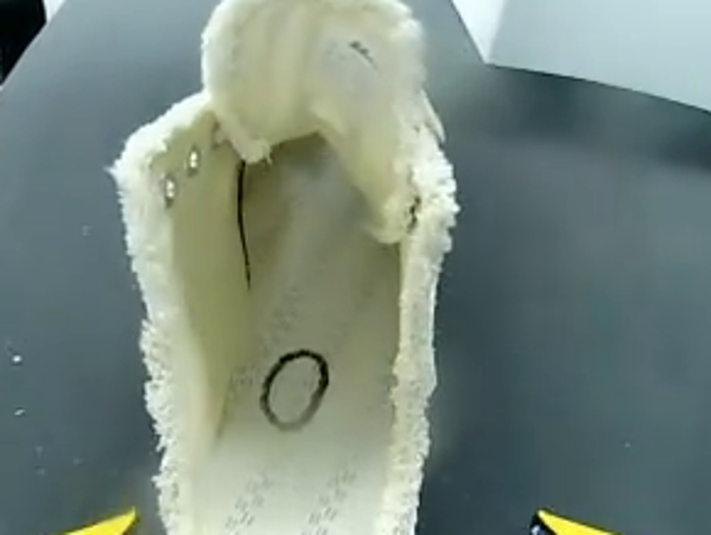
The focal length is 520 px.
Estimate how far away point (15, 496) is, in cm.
17.1
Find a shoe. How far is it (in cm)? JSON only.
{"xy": [292, 325], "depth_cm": 20.2}
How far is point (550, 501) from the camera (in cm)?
18.5
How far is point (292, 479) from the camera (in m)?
0.174
